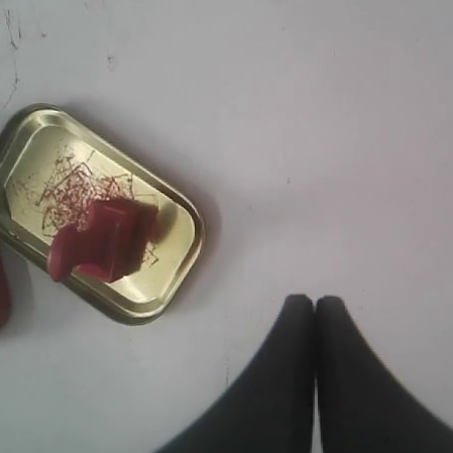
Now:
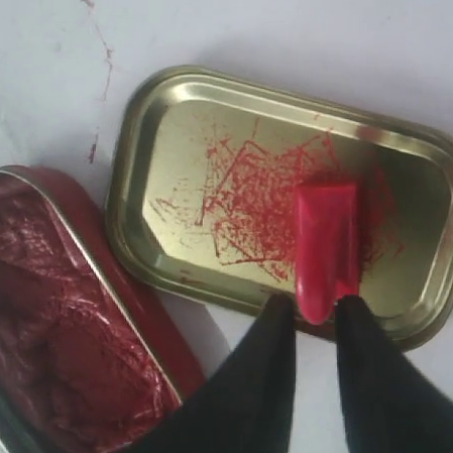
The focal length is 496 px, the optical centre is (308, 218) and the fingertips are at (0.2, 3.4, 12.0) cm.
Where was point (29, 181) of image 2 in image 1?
out of view
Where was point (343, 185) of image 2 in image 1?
[122, 209]
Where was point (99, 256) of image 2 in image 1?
out of view
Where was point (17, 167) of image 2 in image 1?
out of view
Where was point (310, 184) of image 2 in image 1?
[106, 202]
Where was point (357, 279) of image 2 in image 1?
[118, 270]
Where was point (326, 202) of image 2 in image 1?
[103, 215]
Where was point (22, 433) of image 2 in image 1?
out of view
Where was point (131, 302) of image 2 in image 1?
out of view
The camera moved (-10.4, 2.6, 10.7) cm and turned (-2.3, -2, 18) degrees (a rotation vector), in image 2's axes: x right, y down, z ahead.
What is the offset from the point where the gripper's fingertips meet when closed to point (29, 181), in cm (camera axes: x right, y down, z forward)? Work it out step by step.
In image 1: out of view, so can't triangulate
Estimated depth: about 19.0 cm
Right of the camera: about -10.5 cm
Down from the camera: about -1.4 cm
Offset = (right, down, depth) - fingertips = (-10.5, -1.4, 19.0) - (0.2, 3.4, 12.0) = (-10.7, -4.8, 7.0) cm
Is that point where the fingertips would close? no
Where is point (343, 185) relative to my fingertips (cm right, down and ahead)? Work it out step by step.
In image 1: (122, 209)
Lens distortion: small
Corrected for the turn = (122, 209) rotated by (2.3, 2, -18) degrees = (145, 244)
Disparity in x = 145 - 343 = -198 px
Pixels from centre = 145 - 308 = -163 px
Depth = (focal length * move right - pixels from centre * move ahead) / disparity = (496 * (-10.4) - (-163) * 10.7) / (-198) = (-5158.4 - (-1744.1)) / (-198) = -3414.3 / (-198) = 17.2 cm
Right of the camera = (x - centre x) * depth / focal length = (343 - 308) * 17.2 / 496 = 1.2 cm
Down from the camera = (y - centre y) * depth / focal length = (185 - 218) * 17.2 / 496 = -1.1 cm
Offset = (right, down, depth) - fingertips = (1.2, -1.1, 17.2) - (0.2, 3.4, 12.0) = (1.0, -4.5, 5.2) cm
Is that point where the fingertips would close? no
